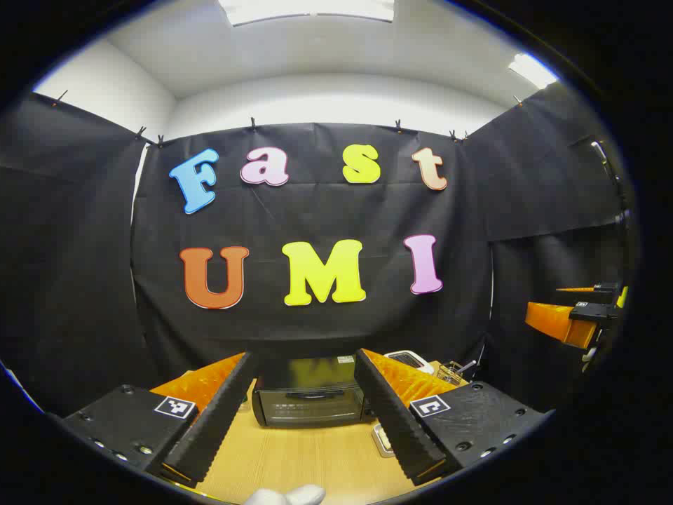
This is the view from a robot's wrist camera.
Query: Can you tell if point [327, 137] is more than 600 mm away from the camera? Return a boolean.
Result: true
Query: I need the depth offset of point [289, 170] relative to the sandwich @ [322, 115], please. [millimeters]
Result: no sandwich in this image
Query: what is distance of point [291, 198] to the camera
[millimeters]
Result: 904
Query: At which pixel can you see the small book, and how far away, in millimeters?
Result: not visible
Query: Distance from point [418, 327] to the oven @ [309, 401] (millimeters)?
Result: 640
